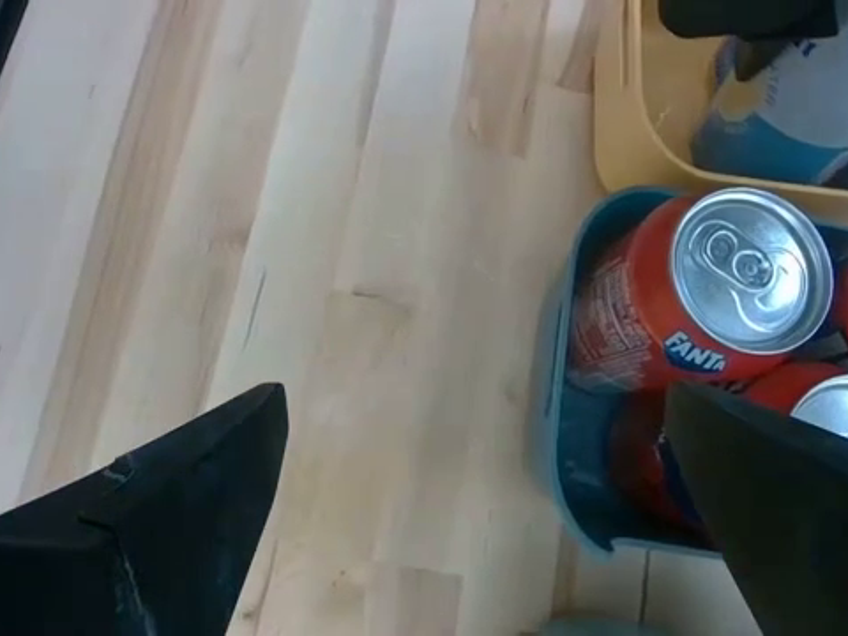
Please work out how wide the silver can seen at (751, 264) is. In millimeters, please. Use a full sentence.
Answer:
The real width of the silver can seen at (751, 264) is roughly 53 millimetres.
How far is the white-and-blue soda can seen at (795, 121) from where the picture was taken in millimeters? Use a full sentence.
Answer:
The distance from the camera to the white-and-blue soda can seen at (795, 121) is 229 millimetres.
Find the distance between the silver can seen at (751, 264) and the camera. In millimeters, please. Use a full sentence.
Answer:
From where the picture was taken, the silver can seen at (751, 264) is about 178 millimetres away.
